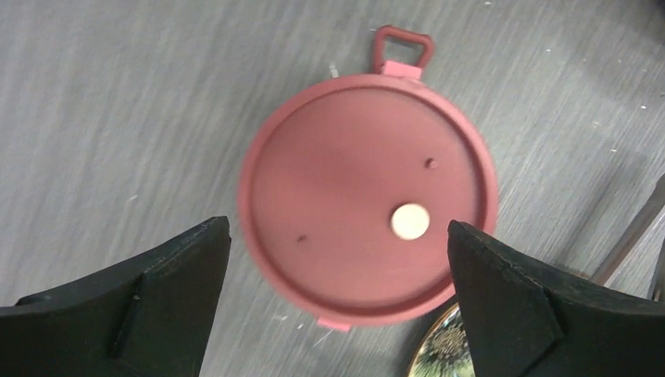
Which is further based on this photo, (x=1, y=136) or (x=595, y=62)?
(x=1, y=136)

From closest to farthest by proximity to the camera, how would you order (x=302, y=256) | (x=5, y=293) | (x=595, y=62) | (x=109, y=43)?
(x=302, y=256), (x=595, y=62), (x=109, y=43), (x=5, y=293)

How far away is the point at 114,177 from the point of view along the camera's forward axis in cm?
30.5

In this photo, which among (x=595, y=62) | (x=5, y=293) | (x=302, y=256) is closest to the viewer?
(x=302, y=256)

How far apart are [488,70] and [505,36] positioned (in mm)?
25

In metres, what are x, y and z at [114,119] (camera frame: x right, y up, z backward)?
(-0.160, 0.051, -0.297)

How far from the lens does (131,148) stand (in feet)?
0.984

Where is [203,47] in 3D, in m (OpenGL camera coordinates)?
(-0.091, 0.099, -0.282)

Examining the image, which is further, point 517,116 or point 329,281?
point 517,116

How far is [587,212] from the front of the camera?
28.6 centimetres

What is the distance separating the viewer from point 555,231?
0.290 metres

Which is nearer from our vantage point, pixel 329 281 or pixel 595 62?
pixel 329 281

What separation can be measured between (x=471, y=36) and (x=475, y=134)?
0.296 ft

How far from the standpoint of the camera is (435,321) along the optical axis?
28.7 cm

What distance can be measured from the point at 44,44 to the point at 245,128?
156mm

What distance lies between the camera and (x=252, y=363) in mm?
328

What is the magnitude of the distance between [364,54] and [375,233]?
0.126 m

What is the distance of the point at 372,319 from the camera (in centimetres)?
23.9

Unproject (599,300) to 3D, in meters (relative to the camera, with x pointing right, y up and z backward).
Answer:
(0.051, -0.021, -0.074)

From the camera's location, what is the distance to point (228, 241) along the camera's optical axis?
6.11 inches

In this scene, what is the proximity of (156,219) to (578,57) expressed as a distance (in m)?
0.326

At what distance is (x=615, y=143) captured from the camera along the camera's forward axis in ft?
0.902

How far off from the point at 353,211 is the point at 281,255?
50 mm
